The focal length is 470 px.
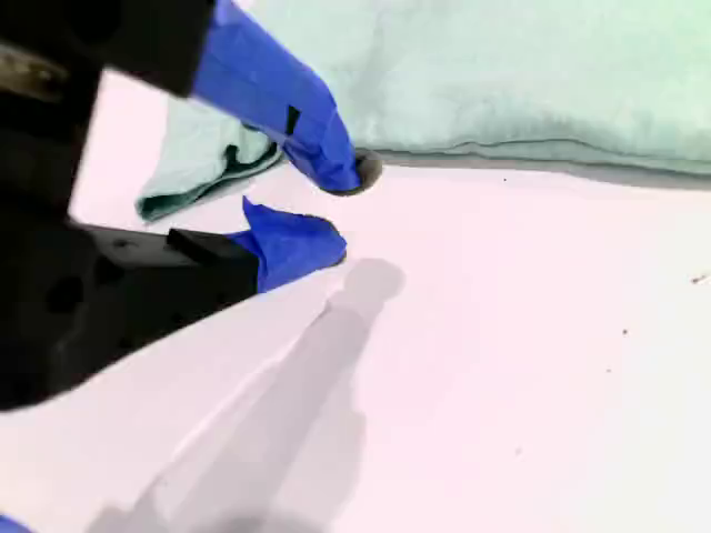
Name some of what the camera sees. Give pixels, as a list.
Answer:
- tshirt (533, 67)

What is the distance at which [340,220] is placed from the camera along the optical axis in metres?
0.191
